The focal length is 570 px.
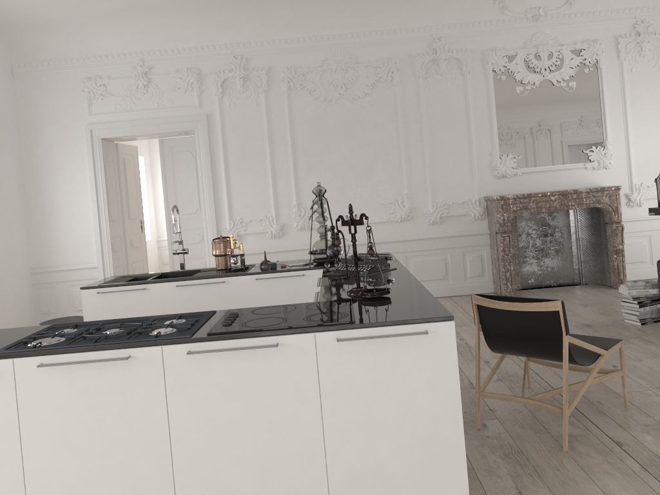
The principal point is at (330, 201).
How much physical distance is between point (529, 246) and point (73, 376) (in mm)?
6236

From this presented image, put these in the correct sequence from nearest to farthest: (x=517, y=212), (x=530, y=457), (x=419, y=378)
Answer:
1. (x=419, y=378)
2. (x=530, y=457)
3. (x=517, y=212)

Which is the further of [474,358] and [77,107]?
[77,107]

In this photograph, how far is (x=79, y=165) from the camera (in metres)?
7.32

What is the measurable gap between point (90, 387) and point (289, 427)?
83cm

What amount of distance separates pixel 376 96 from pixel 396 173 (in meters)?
1.02

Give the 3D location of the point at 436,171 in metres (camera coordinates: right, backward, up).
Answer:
(1.36, -7.29, 0.39)

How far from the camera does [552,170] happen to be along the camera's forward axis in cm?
726

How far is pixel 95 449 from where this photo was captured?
2.35m

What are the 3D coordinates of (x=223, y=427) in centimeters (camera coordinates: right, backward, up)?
(-44, -235, -93)

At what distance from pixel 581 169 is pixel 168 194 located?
548 centimetres

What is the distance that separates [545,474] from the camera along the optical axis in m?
2.74

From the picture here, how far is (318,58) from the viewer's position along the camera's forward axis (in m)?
7.29

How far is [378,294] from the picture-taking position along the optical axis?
2.85m

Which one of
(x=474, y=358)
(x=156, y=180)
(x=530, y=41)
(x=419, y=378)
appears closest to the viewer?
(x=419, y=378)

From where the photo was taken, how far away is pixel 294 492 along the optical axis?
7.71ft

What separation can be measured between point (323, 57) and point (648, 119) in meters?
4.23

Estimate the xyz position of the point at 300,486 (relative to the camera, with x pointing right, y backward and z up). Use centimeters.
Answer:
(-12, -235, -117)

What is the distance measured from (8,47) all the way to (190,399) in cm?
660

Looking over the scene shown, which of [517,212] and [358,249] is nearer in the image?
[517,212]

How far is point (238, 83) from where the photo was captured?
7.25 metres

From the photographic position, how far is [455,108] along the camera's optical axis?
23.9ft

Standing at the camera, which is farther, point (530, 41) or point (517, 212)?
point (530, 41)
